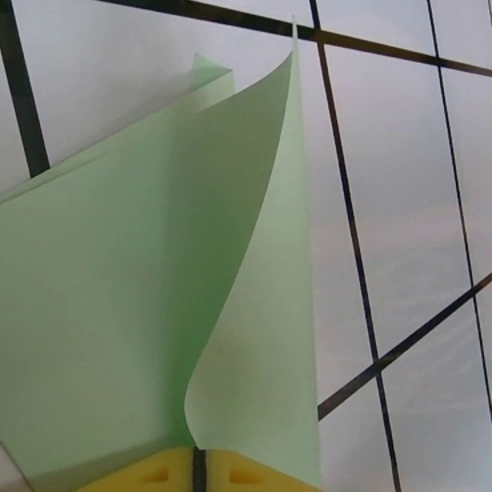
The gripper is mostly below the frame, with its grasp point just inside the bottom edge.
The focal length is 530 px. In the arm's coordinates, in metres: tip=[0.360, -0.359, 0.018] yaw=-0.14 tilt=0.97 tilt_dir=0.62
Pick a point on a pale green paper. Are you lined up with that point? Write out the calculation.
Pale green paper: at (100, 322)
Where the gripper would land if lowered straight down: (167, 469)
Offset right in the picture ≈ -0.017 m
Offset up in the picture ≈ 0.028 m
Picture right, in the arm's axes = (cos(yaw), sin(yaw)) = (cos(-0.14), sin(-0.14)) = (0.990, -0.140)
Picture up, in the arm's axes = (-sin(yaw), cos(yaw)) = (0.140, 0.990)
Move = offset right × picture right + offset up × picture up = -0.017 × (0.990, -0.140) + 0.028 × (0.140, 0.990) = (-0.013, 0.030) m
New position = tip + move = (0.360, -0.359) + (-0.013, 0.030) = (0.347, -0.329) m
Distance to move = √((-0.013)² + 0.030²) = 0.033 m
Lined up (within 0.02 m)? 0.033 ≥ 0.02, so no
